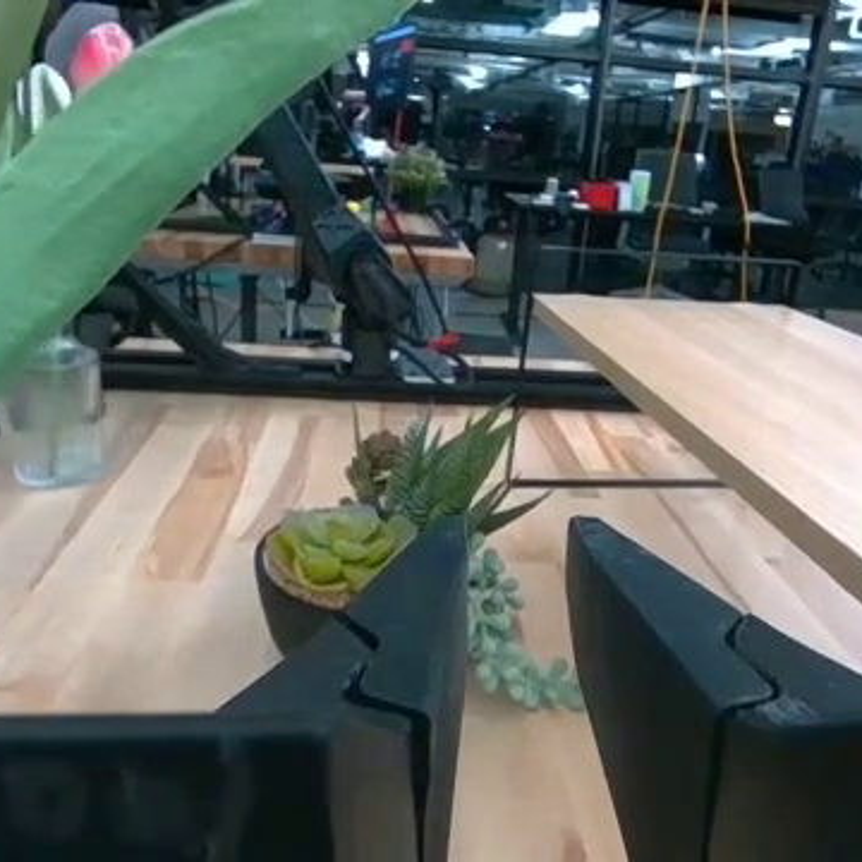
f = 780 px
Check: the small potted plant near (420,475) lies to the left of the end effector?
yes
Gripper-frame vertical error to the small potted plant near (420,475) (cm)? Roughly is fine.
9 cm down
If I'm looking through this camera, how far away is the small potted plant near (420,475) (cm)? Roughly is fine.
36 cm
